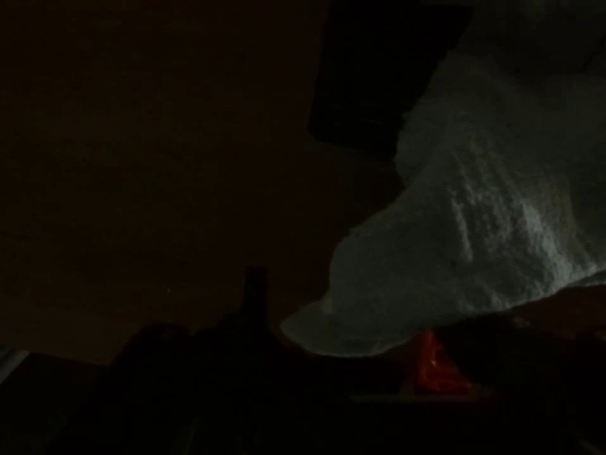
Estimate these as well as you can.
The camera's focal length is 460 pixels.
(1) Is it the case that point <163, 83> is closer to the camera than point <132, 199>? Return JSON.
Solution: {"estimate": true}
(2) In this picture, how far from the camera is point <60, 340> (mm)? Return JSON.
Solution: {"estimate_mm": 439}
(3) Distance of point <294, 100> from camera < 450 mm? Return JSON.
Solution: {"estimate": true}
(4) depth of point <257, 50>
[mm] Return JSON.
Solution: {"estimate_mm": 270}
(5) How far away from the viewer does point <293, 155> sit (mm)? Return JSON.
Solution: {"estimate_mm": 306}
